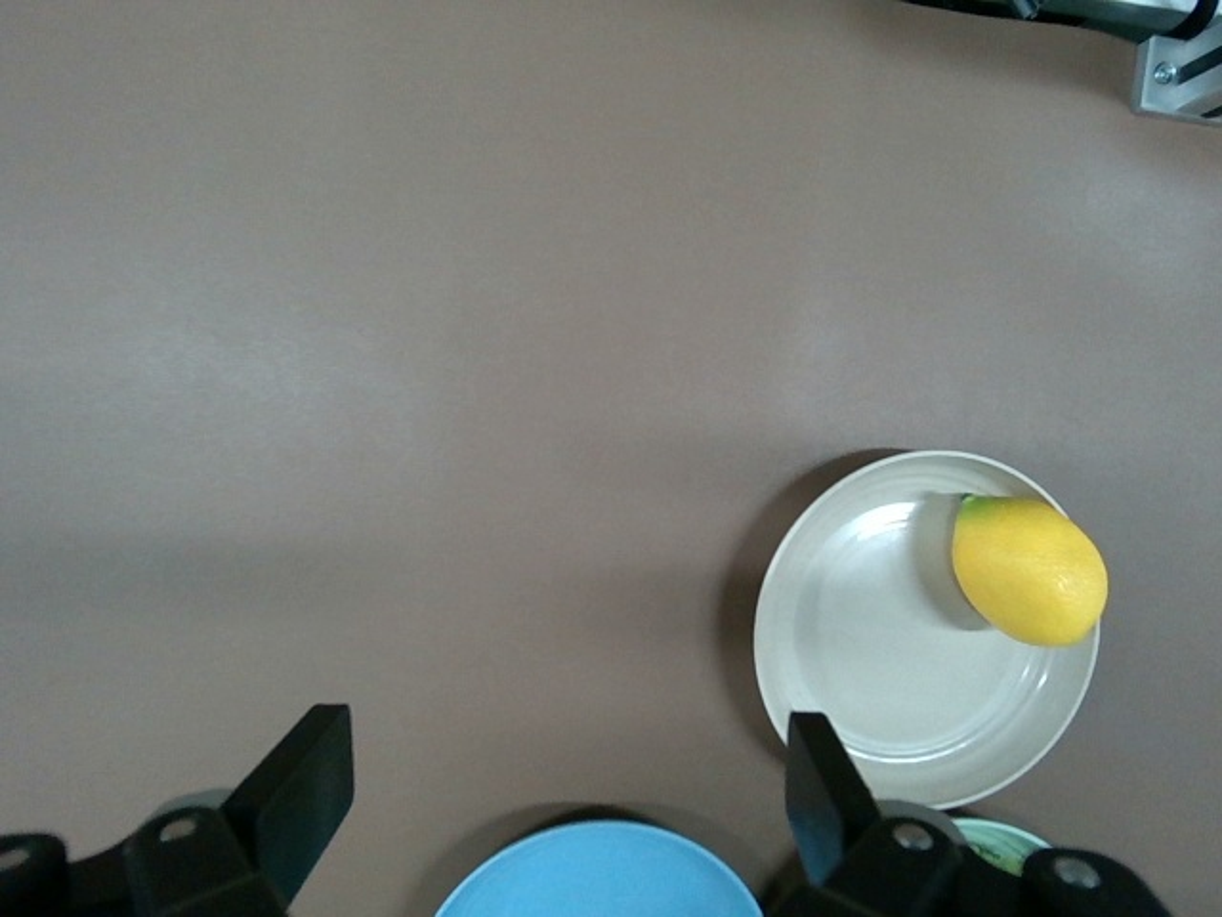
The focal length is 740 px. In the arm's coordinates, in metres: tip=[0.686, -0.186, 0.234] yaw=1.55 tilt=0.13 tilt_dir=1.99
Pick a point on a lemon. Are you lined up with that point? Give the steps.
Lemon: pixel (1028, 568)
Going straight down, the gripper lands at: (548, 569)
Gap right in the picture ≈ 0.236 m
Gap up in the picture ≈ 0.000 m
Picture right, in the arm's axes = (cos(yaw), sin(yaw)) = (cos(1.55), sin(1.55)) = (0.021, 1.000)
Picture up, in the arm's axes = (-sin(yaw), cos(yaw)) = (-1.000, 0.021)
Move = gap right × picture right + gap up × picture up = 0.236 × (0.021, 1.000) + 0.000 × (-1.000, 0.021) = (0.005, 0.236) m
New position = tip + move = (0.686, -0.186) + (0.005, 0.236) = (0.691, 0.050) m
Distance to move = √(0.005² + 0.236²) = 0.236 m
Lined up (within 0.02 m)? 0.236 ≥ 0.02, so no
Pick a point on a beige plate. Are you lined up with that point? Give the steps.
Beige plate: pixel (879, 648)
Going straight down, the gripper lands at: (548, 569)
Gap right in the picture ≈ 0.182 m
Gap up in the picture ≈ -0.051 m
Picture right, in the arm's axes = (cos(yaw), sin(yaw)) = (cos(1.55), sin(1.55)) = (0.021, 1.000)
Picture up, in the arm's axes = (-sin(yaw), cos(yaw)) = (-1.000, 0.021)
Move = gap right × picture right + gap up × picture up = 0.182 × (0.021, 1.000) + (-0.051) × (-1.000, 0.021) = (0.055, 0.181) m
New position = tip + move = (0.686, -0.186) + (0.055, 0.181) = (0.741, -0.005) m
Distance to move = √(0.055² + 0.181²) = 0.189 m
Lined up (within 0.02 m)? 0.189 ≥ 0.02, so no
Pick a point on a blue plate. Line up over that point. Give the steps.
Blue plate: pixel (602, 881)
Going straight down, the gripper lands at: (548, 569)
Gap right in the picture ≈ 0.025 m
Gap up in the picture ≈ -0.173 m
Picture right, in the arm's axes = (cos(yaw), sin(yaw)) = (cos(1.55), sin(1.55)) = (0.021, 1.000)
Picture up, in the arm's axes = (-sin(yaw), cos(yaw)) = (-1.000, 0.021)
Move = gap right × picture right + gap up × picture up = 0.025 × (0.021, 1.000) + (-0.173) × (-1.000, 0.021) = (0.174, 0.021) m
New position = tip + move = (0.686, -0.186) + (0.174, 0.021) = (0.860, -0.165) m
Distance to move = √(0.174² + 0.021²) = 0.175 m
Lined up before the move (within 0.02 m)? 0.175 ≥ 0.02, so no
